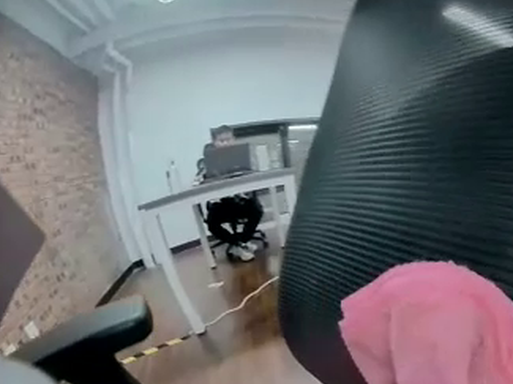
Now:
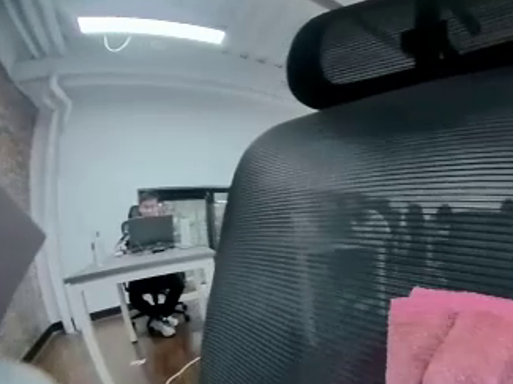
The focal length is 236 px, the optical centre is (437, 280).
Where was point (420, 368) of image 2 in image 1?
moved
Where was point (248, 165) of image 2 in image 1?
out of view
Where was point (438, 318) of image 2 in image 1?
moved
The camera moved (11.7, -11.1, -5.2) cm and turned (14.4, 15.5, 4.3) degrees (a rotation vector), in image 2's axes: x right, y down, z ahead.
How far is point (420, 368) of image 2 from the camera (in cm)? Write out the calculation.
Match in image 1: it moved, so can't triangulate
Depth: about 10.8 cm
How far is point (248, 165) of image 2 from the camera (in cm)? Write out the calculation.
Match in image 1: out of view, so can't triangulate
Depth: about 24.6 cm
